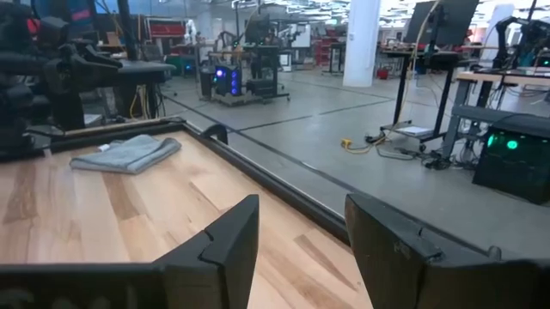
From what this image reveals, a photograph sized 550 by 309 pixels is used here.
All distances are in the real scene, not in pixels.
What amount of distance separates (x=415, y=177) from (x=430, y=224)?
27.70 inches

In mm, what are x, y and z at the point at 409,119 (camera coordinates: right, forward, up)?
(1738, 3618, 472)

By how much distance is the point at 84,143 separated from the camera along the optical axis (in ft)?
2.18

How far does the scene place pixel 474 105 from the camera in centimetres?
250.2

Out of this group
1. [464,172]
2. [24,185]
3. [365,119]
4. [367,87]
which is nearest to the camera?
[24,185]

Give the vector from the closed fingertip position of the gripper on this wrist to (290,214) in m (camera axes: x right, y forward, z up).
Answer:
(0.010, 0.308, -0.069)

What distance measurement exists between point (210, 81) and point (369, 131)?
2.93 metres

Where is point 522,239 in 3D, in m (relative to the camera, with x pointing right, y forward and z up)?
(1.458, 1.636, -0.499)

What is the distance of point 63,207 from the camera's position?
0.43 metres

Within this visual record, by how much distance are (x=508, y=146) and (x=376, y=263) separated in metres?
2.67

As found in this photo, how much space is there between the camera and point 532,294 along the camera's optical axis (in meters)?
0.04

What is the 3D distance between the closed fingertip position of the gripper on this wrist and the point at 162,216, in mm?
356

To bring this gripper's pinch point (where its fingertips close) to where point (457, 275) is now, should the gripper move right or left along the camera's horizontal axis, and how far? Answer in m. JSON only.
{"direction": "right", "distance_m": 0.022}

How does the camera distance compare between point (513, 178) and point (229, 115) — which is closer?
point (513, 178)

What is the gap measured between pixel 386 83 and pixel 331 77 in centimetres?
120.8

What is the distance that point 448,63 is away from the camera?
9.044 ft

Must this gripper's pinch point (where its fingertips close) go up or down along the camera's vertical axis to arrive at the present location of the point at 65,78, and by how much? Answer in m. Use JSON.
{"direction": "up", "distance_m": 0.166}

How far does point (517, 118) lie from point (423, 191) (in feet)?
2.95

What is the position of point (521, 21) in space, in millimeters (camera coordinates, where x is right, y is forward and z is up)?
(1991, 2246, 1091)

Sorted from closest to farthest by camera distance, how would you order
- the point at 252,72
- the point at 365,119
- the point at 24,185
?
the point at 24,185 → the point at 365,119 → the point at 252,72

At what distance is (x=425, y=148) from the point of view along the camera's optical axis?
2959mm

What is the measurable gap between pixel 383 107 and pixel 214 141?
442.8cm

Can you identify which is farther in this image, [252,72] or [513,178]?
[252,72]

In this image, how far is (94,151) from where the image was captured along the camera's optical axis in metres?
0.64

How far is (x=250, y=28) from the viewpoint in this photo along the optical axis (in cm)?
462.2

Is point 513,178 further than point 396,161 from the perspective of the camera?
No

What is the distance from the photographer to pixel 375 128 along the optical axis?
3.65 m
